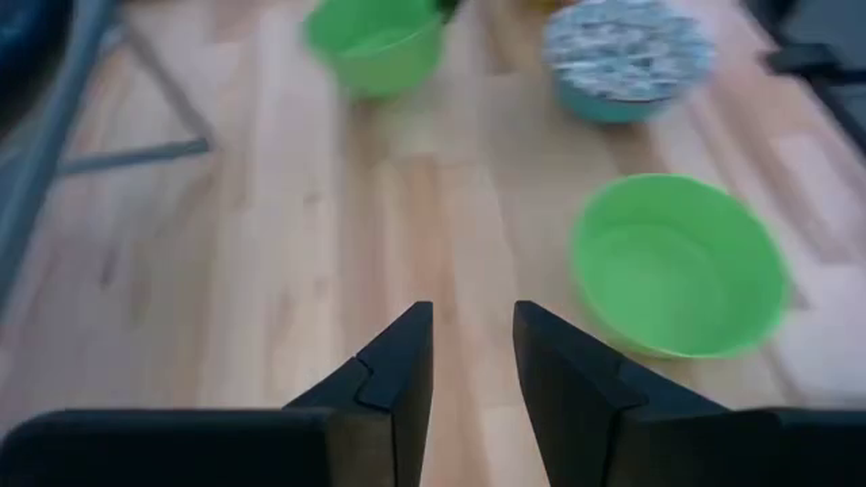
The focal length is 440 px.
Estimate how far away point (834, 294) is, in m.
0.279
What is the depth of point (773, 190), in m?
0.319
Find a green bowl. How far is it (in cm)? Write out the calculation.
Location: (681, 272)
Edges: (679, 176), (679, 356)
Apparent size = 356 - 176 = 180 px
Real size ≈ 11.2 cm
Depth = focal length × real size / apparent size = 440 × 11.2 / 180 = 27.4 cm
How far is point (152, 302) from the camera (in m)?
0.308
